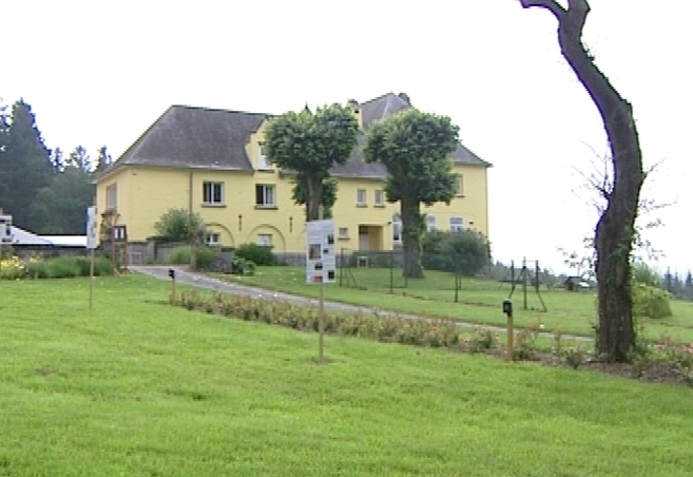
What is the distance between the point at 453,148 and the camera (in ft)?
144

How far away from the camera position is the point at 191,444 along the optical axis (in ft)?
21.8

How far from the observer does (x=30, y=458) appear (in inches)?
235

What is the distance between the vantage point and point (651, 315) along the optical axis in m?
25.5

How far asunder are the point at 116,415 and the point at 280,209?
4439cm

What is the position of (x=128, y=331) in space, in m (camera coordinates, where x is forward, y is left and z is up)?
(14.07, 3.44, -1.47)

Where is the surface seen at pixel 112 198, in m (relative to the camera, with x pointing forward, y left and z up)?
(52.01, 13.61, 2.30)

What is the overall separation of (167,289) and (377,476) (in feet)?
66.9

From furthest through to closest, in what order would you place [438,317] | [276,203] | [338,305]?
[276,203], [338,305], [438,317]

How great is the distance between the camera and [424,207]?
55.3 metres

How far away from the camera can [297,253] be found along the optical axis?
169 feet

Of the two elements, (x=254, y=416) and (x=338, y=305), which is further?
(x=338, y=305)

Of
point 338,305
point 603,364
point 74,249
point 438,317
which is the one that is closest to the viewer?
point 603,364

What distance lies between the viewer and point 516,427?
8219mm

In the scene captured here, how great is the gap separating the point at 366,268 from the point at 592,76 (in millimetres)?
32404

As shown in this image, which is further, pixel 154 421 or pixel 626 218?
pixel 626 218

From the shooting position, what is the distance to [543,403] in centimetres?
953

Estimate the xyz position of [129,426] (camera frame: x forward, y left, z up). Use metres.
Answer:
(7.16, 1.74, -1.51)

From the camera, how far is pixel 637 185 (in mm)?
13224

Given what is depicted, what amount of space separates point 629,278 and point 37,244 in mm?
42410

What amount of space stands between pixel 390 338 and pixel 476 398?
5.33 metres

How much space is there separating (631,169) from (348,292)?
18277mm

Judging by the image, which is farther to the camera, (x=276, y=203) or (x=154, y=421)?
(x=276, y=203)
